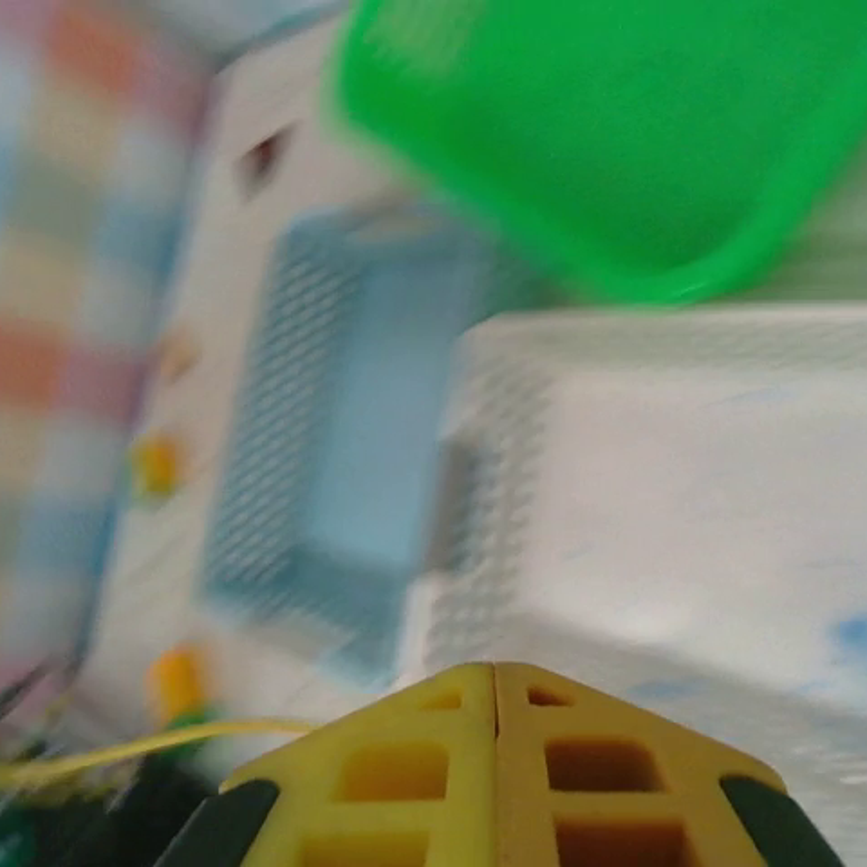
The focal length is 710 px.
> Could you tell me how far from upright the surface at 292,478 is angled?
6°
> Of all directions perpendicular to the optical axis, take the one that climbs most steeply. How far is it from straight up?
47°
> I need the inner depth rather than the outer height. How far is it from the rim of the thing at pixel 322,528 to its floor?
8.2cm
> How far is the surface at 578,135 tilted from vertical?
89°
